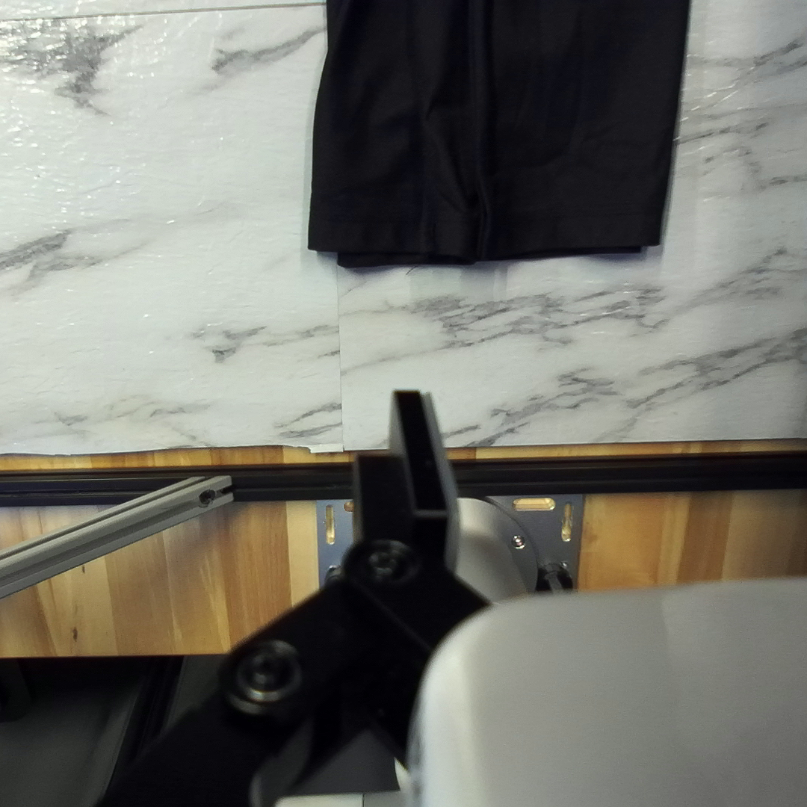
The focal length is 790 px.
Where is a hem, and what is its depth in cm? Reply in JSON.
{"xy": [488, 248], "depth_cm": 47.6}
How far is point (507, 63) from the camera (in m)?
0.45
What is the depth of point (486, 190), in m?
0.46
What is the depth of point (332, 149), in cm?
46.5
